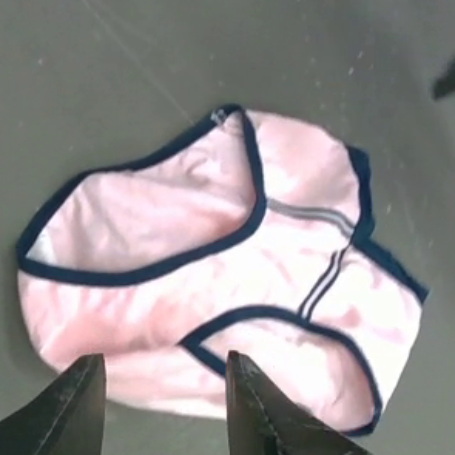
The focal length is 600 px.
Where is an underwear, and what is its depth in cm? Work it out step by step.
Location: (221, 244)
Edges: (204, 415), (241, 109)
Apparent size = √((241 - 204)² + (415 - 109)²) = 308 px
Real size ≈ 18.0 cm
Distance = focal length · real size / apparent size = 600 · 18.0 / 308 = 35.1 cm
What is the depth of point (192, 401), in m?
0.31
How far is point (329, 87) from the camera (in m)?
0.39
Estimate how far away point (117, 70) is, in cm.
33.7
